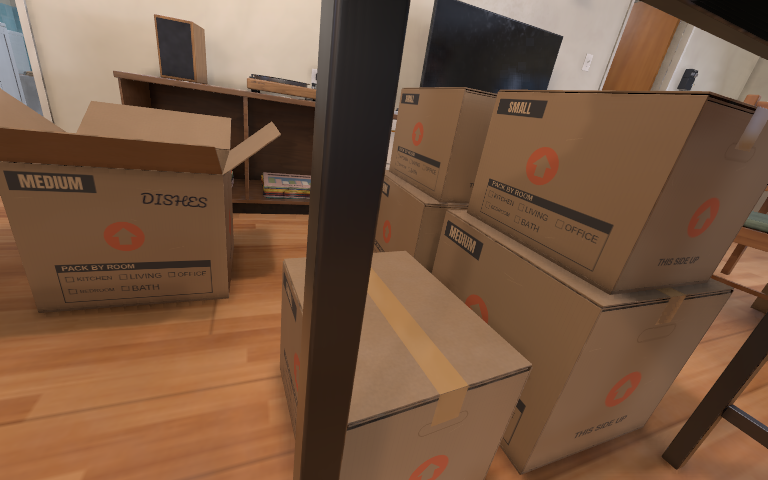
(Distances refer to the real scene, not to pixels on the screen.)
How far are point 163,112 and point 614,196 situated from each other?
1.48m

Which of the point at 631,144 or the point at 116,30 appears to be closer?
the point at 631,144

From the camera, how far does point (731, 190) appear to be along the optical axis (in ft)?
1.73

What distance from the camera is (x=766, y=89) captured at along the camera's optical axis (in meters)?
3.40

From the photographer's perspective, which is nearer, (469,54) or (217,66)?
(217,66)

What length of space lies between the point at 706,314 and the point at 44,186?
1487mm

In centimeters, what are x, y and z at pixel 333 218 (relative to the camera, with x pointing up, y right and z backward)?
(1.1, -2.5, -15.6)

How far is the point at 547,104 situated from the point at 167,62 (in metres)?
1.71

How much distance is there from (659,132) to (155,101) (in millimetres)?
2158

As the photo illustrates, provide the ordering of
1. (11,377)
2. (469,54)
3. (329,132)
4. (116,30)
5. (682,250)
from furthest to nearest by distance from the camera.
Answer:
(469,54)
(116,30)
(11,377)
(682,250)
(329,132)

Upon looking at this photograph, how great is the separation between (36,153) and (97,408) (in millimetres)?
549

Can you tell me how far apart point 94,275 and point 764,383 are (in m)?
2.07

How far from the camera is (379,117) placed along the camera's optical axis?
144mm

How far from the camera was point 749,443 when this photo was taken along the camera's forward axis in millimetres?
797

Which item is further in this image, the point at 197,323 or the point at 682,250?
the point at 197,323

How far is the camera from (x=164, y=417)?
0.64 metres

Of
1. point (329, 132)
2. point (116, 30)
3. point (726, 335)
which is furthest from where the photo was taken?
point (116, 30)

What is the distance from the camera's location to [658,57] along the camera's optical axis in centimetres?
312.4

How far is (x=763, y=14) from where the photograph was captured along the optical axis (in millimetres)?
218

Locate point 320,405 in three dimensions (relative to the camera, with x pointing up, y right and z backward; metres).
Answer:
(-0.109, -0.042, -0.207)

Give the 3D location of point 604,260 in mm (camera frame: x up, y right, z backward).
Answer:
(-34, 370, -529)

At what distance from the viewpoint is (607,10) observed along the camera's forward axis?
2526mm

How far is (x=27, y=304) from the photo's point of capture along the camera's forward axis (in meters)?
0.87
